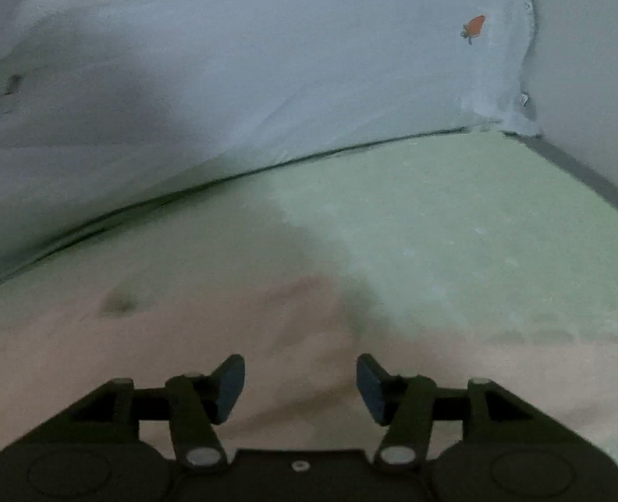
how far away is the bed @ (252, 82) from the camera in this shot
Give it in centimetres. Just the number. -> 31.9
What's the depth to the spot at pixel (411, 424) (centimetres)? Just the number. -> 6.2
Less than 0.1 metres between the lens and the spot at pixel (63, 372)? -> no
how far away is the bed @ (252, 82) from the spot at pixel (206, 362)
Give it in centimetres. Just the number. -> 28.1
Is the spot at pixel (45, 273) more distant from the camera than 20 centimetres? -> yes
